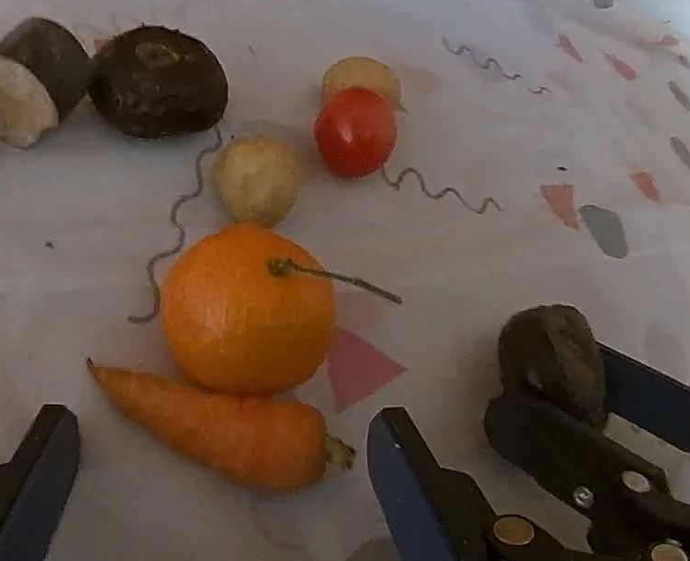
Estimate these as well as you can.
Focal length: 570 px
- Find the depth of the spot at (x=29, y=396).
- 0.112 m
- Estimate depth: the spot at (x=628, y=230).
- 0.248 m
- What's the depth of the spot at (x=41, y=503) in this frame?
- 0.077 m
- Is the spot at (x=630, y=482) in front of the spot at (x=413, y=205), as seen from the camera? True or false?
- true
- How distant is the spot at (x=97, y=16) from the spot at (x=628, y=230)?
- 0.250 m
